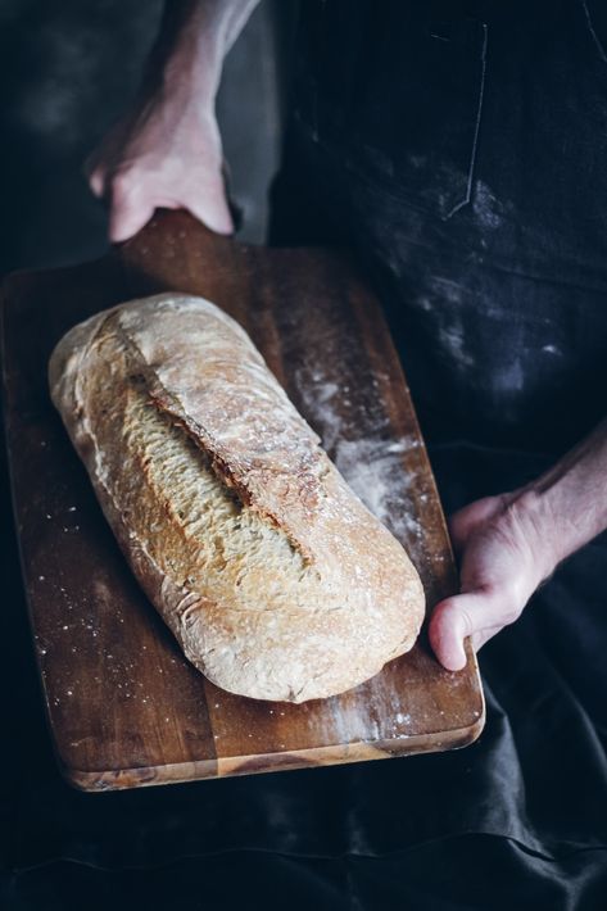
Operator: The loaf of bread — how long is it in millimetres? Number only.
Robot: 290
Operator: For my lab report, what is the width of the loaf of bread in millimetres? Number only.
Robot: 144
